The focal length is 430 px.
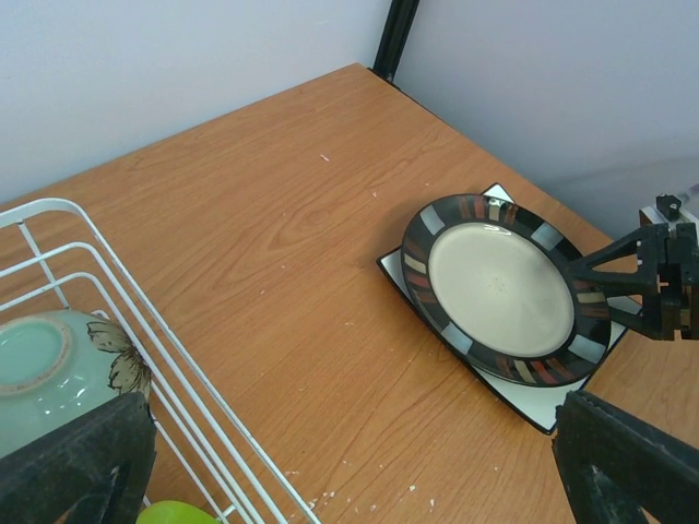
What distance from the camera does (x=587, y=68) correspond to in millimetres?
529

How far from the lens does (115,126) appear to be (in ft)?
1.433

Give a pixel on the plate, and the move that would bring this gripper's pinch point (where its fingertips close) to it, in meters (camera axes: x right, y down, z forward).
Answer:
[502, 289], offset (0.159, -0.008, 0.341)

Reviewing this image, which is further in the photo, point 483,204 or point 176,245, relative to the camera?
point 483,204

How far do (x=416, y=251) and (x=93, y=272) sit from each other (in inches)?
11.75

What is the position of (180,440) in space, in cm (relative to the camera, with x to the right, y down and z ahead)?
(-12.1, 13.0, 31.1)

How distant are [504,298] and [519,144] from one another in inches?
12.38

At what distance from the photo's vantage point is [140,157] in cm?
46.0

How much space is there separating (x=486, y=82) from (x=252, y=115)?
34.4 cm

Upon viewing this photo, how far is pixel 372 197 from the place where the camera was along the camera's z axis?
0.501 m

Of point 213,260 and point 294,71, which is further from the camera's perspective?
point 294,71

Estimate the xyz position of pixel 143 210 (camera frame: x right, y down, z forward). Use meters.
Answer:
(-0.201, -0.053, 0.422)

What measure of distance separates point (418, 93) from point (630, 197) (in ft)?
1.169

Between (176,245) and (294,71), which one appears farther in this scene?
(294,71)

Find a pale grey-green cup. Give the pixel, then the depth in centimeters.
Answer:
(44,366), 25.2 centimeters

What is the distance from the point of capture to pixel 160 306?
36.8cm

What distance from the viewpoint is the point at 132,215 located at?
1.363 ft

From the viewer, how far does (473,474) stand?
1.121 ft

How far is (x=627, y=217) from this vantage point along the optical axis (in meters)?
0.582
